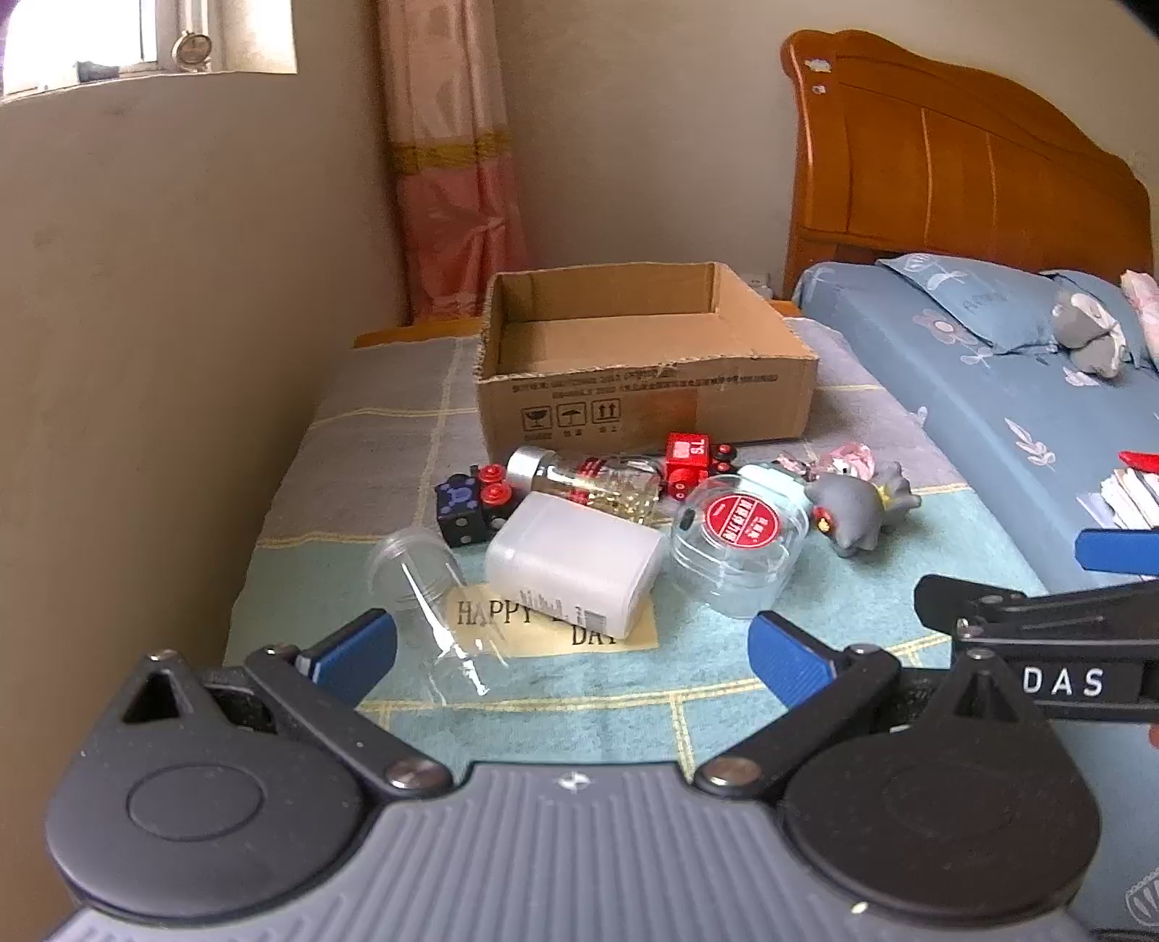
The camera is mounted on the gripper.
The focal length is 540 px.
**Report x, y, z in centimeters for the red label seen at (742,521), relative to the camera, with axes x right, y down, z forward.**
(9.6, 2.0, 29.6)

